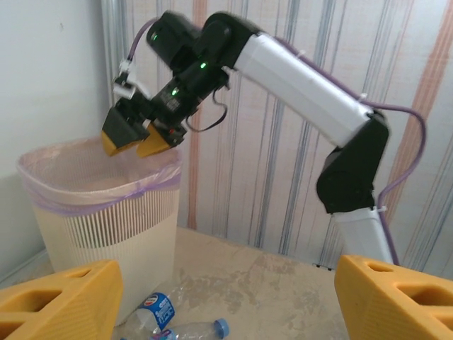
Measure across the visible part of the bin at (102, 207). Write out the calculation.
Real size ≈ 24.1 cm
Edge pixels: (39, 225), (175, 236)
Size in the image = √((175 - 39)² + (236 - 225)²) = 136 px
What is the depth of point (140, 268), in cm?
50.3
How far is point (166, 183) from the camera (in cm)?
47.8
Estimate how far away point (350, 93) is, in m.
0.341
